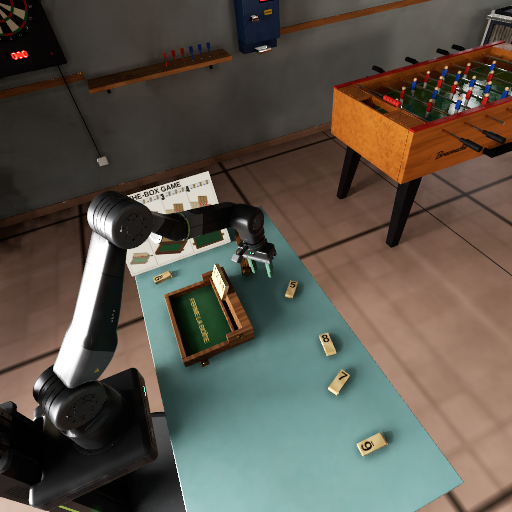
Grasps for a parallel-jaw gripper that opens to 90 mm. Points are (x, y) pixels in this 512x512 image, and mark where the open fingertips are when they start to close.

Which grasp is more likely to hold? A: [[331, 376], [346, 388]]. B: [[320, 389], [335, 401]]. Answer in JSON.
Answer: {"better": "A", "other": "misses"}

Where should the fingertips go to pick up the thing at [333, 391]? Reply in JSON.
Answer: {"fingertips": [[330, 376], [348, 387]]}

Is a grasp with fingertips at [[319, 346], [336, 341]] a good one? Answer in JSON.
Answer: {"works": true}

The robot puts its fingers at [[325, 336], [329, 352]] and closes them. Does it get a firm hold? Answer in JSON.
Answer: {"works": false, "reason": "too_narrow"}

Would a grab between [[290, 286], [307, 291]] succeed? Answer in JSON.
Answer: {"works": false, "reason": "finger_hits_object"}

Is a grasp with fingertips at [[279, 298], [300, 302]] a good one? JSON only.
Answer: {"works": false, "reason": "misses"}

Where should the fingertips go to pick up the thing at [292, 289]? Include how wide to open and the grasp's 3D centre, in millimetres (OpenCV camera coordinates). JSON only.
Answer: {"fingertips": [[283, 287], [299, 290]], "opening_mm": 56, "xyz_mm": [128, 120, 1232]}

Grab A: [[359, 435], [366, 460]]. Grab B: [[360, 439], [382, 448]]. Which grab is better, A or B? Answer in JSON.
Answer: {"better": "A", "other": "too_narrow"}

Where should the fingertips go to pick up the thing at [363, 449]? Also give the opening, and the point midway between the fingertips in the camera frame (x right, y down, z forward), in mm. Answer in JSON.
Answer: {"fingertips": [[365, 432], [378, 455]], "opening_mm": 55, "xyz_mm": [294, 475, 864]}

